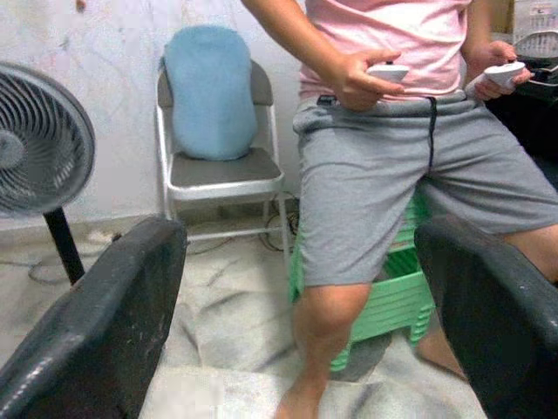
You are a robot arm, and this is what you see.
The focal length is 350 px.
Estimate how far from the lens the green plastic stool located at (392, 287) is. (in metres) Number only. 0.843
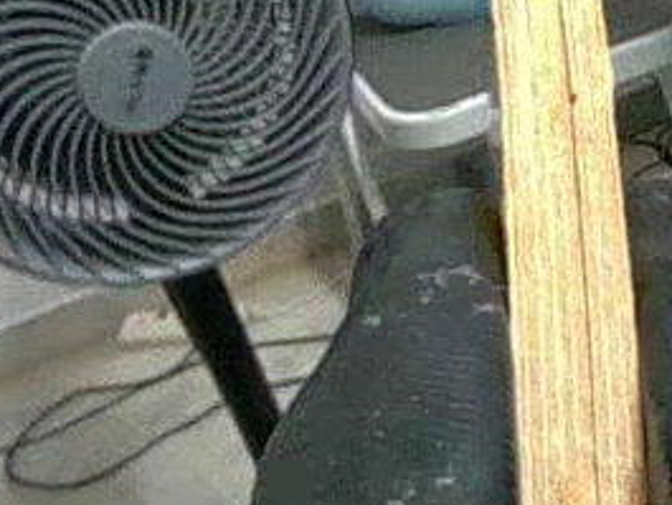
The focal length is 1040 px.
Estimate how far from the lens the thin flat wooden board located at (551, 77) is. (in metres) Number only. 0.078
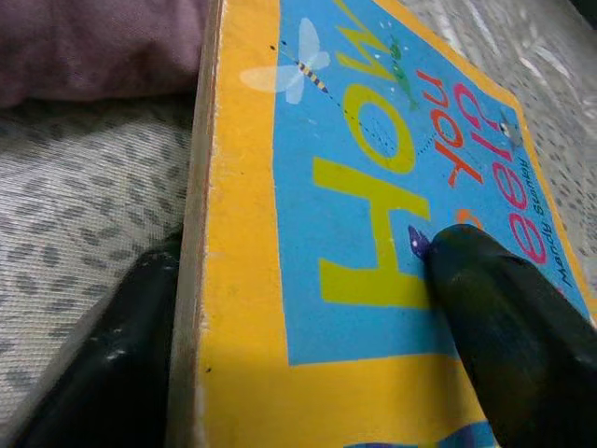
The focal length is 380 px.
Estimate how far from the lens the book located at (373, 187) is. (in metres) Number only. 0.101
